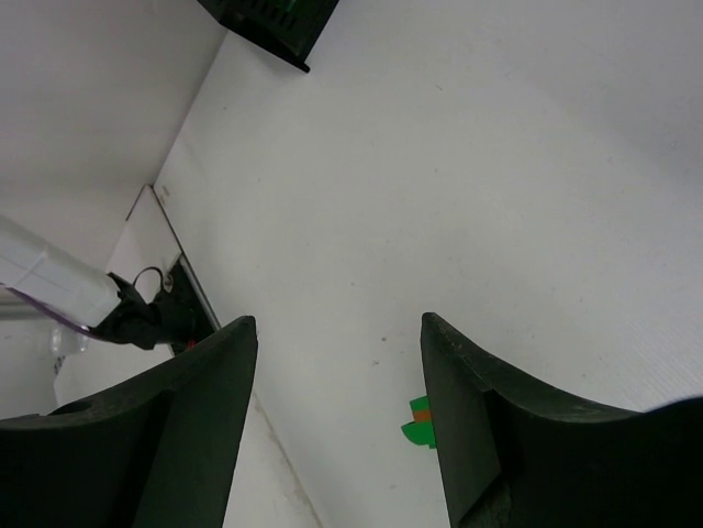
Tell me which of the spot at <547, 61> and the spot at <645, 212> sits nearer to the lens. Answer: spot at <645, 212>
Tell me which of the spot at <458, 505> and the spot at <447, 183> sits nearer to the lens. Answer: spot at <458, 505>
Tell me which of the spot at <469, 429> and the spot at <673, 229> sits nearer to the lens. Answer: spot at <469, 429>
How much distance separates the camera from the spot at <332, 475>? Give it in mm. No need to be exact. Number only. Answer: 474
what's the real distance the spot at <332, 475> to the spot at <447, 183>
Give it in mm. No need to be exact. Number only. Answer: 334
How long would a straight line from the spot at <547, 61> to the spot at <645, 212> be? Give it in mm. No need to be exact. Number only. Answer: 149
